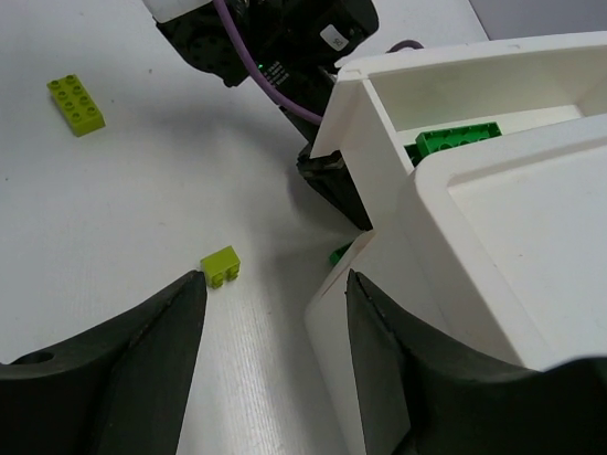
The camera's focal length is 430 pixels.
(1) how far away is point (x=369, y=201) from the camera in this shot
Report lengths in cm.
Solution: 27.3 cm.
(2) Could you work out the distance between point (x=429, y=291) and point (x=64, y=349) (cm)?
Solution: 16.0 cm.
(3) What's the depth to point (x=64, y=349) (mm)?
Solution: 80 mm.
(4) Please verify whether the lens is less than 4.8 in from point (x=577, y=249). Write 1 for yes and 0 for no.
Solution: 0
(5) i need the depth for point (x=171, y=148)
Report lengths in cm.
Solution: 46.5 cm.
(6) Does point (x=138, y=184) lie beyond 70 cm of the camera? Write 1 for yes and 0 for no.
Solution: 0
